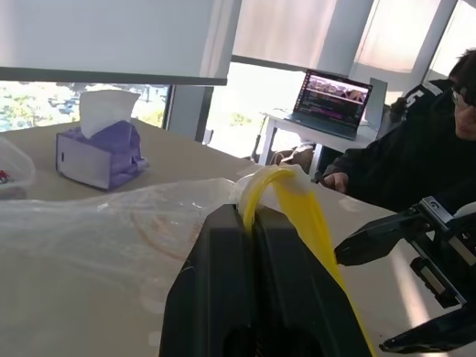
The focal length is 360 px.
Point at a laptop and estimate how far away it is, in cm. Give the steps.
Pixel: (334, 102)
Endpoints: (298, 95), (362, 113)
Size in pixels = √((362 - 298)² + (113 - 95)²) = 66 px
Actual size ≈ 28.7 cm
Depth = focal length × actual size / size in pixels = 360 × 28.7 / 66 = 156.5 cm
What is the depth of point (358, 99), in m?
1.550
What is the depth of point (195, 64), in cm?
129.7
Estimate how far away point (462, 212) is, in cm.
24.3
